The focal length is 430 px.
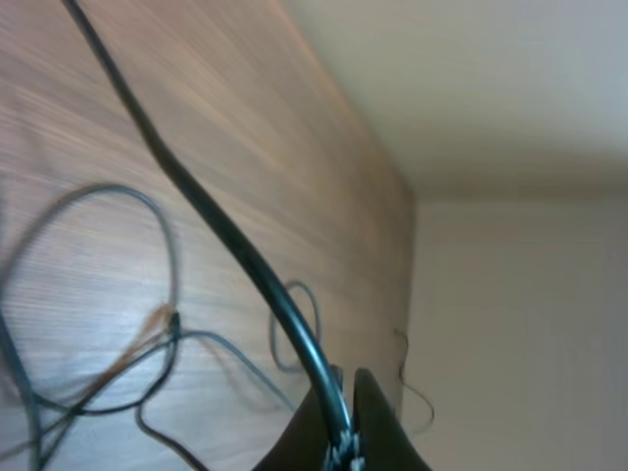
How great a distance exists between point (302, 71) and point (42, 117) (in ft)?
1.058

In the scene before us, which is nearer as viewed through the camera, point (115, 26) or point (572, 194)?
point (115, 26)

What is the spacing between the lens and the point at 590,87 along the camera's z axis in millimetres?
532

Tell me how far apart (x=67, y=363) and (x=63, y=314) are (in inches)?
1.15

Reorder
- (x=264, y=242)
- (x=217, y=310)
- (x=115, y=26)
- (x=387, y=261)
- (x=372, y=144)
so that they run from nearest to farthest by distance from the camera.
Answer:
1. (x=115, y=26)
2. (x=217, y=310)
3. (x=264, y=242)
4. (x=372, y=144)
5. (x=387, y=261)

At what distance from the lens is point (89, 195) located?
271 mm

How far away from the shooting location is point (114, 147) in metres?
0.287

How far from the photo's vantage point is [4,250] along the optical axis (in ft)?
0.757

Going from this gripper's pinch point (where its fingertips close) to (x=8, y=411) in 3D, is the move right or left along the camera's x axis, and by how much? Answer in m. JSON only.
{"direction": "left", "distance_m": 0.165}

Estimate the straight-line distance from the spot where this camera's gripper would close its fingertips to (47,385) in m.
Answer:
0.227

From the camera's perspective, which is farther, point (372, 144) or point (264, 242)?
point (372, 144)

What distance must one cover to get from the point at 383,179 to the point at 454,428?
0.563m

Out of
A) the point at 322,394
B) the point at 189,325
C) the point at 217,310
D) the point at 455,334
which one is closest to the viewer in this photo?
the point at 322,394

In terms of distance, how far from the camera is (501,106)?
0.608 m

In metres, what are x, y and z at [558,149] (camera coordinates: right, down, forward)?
(0.428, -0.151, 0.706)

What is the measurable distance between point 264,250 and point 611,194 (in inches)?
31.56

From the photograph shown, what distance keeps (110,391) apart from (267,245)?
0.672 ft

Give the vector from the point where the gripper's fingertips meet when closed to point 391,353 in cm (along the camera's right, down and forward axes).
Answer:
(15.6, 21.2, 77.5)

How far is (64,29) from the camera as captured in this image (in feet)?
0.840

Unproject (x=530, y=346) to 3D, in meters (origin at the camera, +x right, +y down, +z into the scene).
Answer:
(0.461, 0.235, 0.860)

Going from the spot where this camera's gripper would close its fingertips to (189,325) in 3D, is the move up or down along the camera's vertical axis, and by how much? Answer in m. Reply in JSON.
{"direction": "down", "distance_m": 0.038}

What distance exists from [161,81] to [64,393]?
216 millimetres

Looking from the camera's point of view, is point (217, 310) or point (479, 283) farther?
point (479, 283)

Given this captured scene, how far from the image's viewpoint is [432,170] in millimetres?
869

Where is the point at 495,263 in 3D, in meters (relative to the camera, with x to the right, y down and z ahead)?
(0.416, 0.064, 0.939)

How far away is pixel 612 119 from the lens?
59.1 centimetres

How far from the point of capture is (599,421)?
77.2 centimetres
